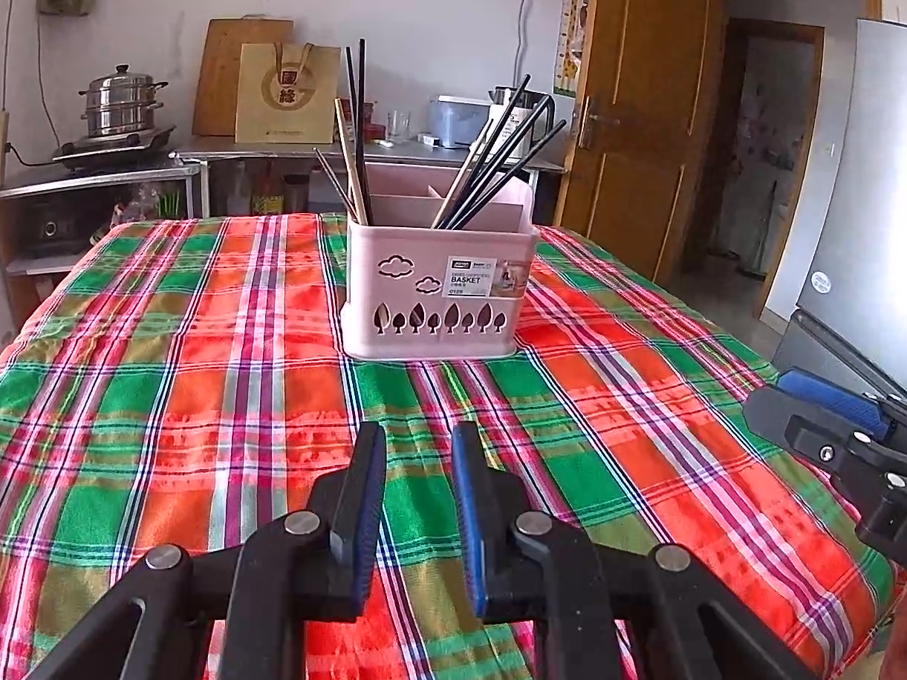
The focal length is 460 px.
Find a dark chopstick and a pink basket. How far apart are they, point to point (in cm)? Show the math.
Dark chopstick: pixel (475, 207), depth ≈ 31.7 cm
Pink basket: pixel (426, 295), depth ≈ 34.6 cm
Gap in the image plane ≈ 7.0 cm
Depth gap = 34.6 − 31.7 = 2.9 cm
Straight-line distance = √(gap in the image plane² + depth gap²) = √(7.0² + 2.9²) = 7.6 cm
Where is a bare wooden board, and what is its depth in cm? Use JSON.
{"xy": [215, 107], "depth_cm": 134.7}
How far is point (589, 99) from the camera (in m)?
1.306
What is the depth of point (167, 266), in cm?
47.1
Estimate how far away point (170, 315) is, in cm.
37.5
